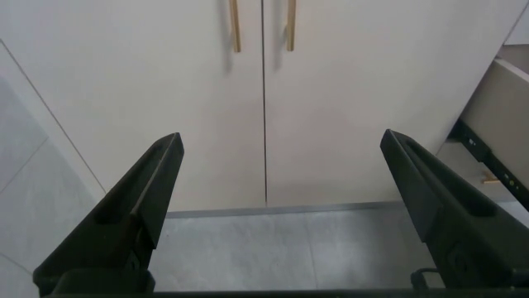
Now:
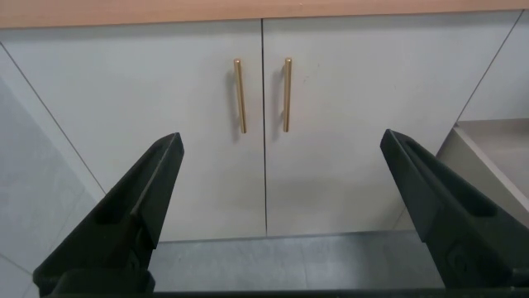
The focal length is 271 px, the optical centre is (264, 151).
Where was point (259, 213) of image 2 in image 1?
[258, 177]
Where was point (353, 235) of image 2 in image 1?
[364, 209]
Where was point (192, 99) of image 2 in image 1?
[171, 2]
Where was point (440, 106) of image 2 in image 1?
[482, 23]
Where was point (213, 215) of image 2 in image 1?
[204, 178]
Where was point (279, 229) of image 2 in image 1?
[281, 198]
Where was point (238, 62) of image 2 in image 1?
out of view
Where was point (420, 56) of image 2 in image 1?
out of view
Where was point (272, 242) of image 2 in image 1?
[272, 218]
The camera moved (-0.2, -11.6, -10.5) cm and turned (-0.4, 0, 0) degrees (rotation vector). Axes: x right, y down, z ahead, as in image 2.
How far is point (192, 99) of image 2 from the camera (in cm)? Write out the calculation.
In image 1: (171, 2)
Lens distortion: small
Corrected for the turn = (171, 2) rotated by (0.4, 0, 0) degrees = (171, 0)
Parallax in y = 0 - 99 = -99 px
Pixels from centre = 0 - 151 = -151 px
Depth = (focal length · move down - pixels from centre · move ahead) / parallax = (271 · (-11.6) - (-151) · (-10.5)) / (-99) = (-3143.6 - 1585.5) / (-99) = -4729.1 / (-99) = 47.8 cm
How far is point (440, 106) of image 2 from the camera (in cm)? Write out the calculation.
In image 1: (482, 23)
Lens distortion: small
Corrected for the turn = (482, 23) rotated by (0.4, 0, 0) degrees = (483, 21)
Parallax in y = 21 - 106 = -85 px
Pixels from centre = 21 - 151 = -130 px
Depth = (focal length · move down - pixels from centre · move ahead) / parallax = (271 · (-11.6) - (-130) · (-10.5)) / (-85) = (-3143.6 - 1365) / (-85) = -4508.6 / (-85) = 53.0 cm
